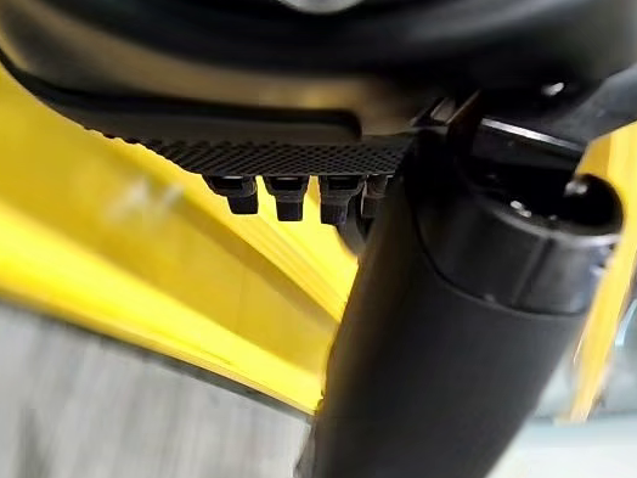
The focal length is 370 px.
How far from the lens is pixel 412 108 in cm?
5.2

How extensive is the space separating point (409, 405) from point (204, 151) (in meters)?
0.066

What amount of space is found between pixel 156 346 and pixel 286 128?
0.797 m

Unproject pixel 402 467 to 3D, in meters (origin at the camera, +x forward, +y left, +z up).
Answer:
(0.060, -0.014, -0.037)

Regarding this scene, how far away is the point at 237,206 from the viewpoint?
15.1cm

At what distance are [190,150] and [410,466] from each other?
0.243 feet

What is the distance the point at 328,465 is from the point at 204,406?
1.107 metres

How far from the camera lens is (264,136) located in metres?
0.061

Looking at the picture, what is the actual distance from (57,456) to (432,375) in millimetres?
907

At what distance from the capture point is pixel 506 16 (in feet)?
0.133

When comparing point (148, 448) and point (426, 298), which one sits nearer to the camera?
point (426, 298)

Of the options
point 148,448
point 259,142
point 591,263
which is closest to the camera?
point 591,263

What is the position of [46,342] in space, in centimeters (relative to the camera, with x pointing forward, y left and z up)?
(72.1, 53.5, -20.4)

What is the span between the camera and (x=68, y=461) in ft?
2.310

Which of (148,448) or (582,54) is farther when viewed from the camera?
(148,448)

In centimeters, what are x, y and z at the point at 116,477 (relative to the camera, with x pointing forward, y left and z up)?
(77.5, 43.2, -51.0)

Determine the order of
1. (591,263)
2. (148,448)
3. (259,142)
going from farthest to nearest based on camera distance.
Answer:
1. (148,448)
2. (259,142)
3. (591,263)

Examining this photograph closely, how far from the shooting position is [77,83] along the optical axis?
0.053 meters

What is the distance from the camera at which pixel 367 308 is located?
61 mm

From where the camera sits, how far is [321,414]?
0.074m

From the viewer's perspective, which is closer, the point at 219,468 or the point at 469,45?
the point at 469,45

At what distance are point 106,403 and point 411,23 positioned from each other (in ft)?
3.170

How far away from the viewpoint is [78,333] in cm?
77.8
